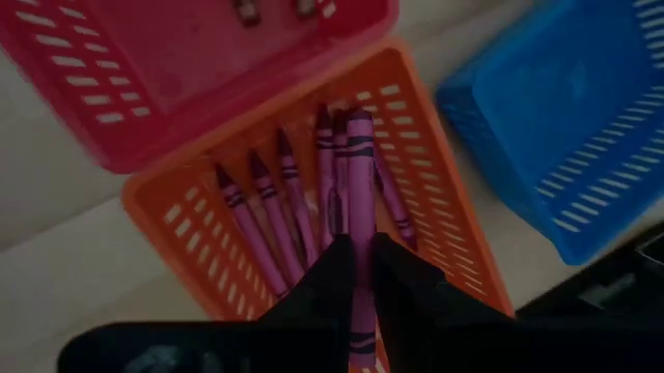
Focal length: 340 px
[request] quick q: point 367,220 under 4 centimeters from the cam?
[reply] Nope.
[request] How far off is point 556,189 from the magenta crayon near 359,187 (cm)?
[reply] About 16.8 centimeters.
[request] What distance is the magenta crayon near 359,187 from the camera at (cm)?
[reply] About 9.8 centimeters.
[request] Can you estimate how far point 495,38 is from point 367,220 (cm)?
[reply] About 15.5 centimeters.
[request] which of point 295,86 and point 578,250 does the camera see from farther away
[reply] Point 578,250.
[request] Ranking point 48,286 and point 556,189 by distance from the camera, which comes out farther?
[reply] Point 556,189.
